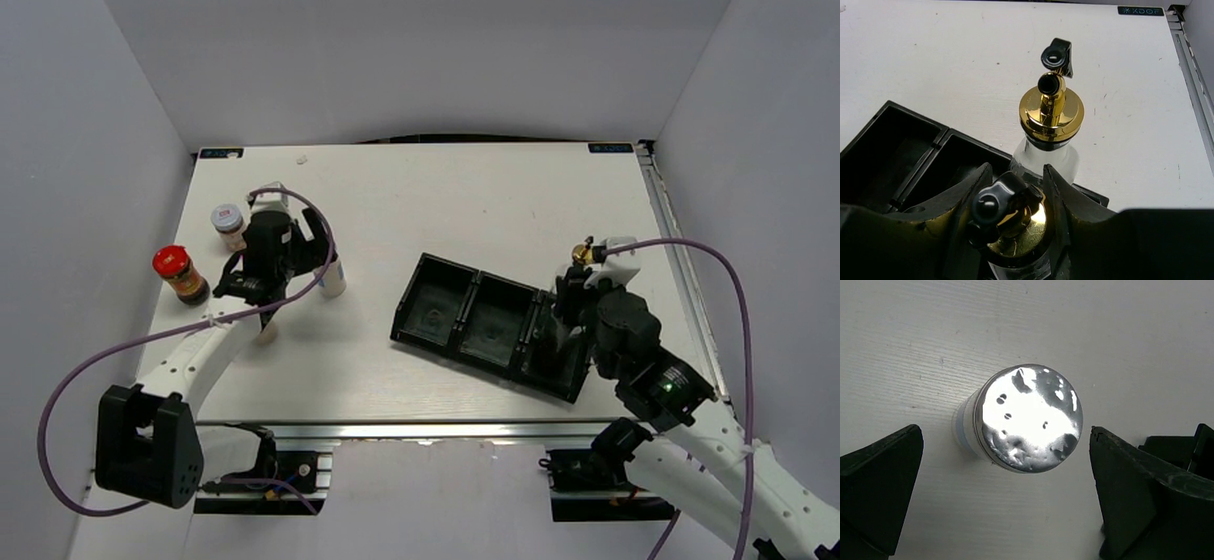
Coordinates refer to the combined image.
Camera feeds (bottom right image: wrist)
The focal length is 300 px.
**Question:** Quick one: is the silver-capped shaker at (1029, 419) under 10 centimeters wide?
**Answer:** yes

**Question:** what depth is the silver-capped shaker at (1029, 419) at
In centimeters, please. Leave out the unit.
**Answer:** 15.2

